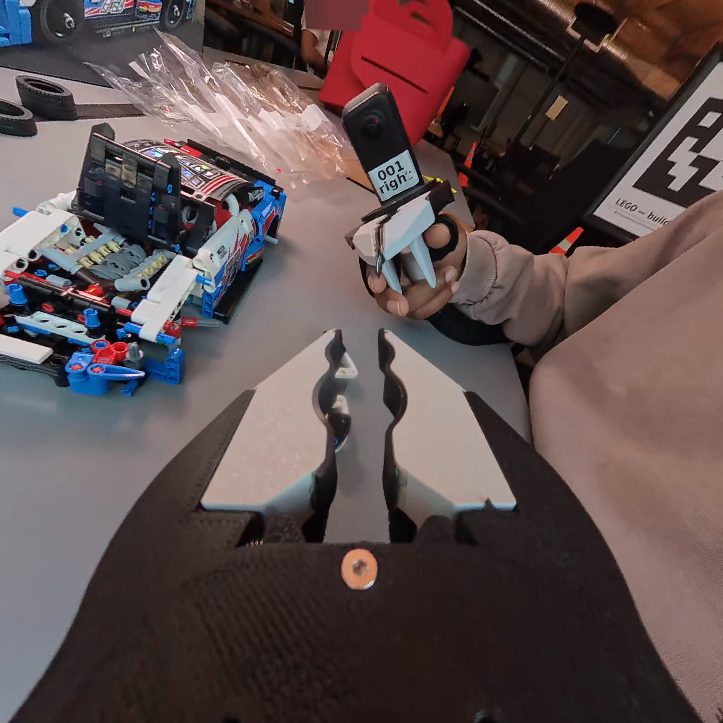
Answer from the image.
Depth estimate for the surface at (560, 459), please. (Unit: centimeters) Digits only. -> 25.2
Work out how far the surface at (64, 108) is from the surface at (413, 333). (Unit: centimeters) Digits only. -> 44.4
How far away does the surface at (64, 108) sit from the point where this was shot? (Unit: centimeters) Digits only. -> 32.4
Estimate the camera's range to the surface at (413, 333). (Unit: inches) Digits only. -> 13.1
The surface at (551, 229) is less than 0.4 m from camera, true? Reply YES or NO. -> NO
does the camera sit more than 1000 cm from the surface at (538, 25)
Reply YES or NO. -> NO
